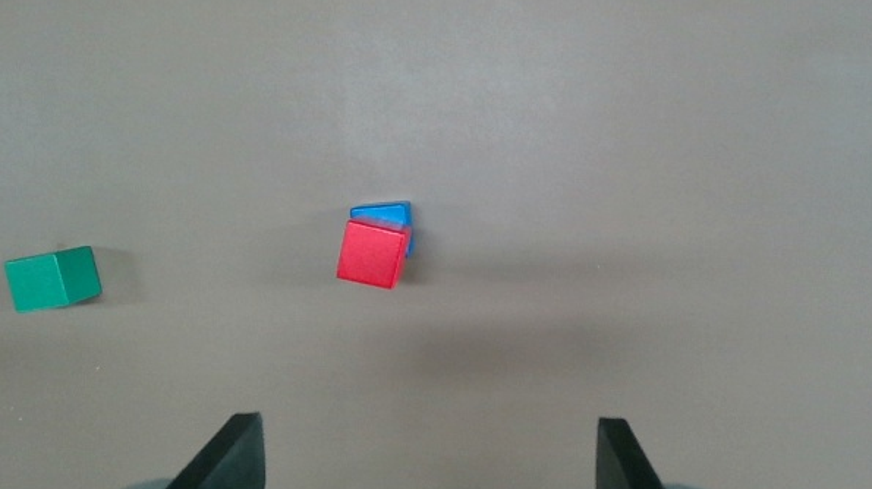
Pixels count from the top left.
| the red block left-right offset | 0.068 m left |
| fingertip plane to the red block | 0.303 m |
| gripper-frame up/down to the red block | 0.002 m up |
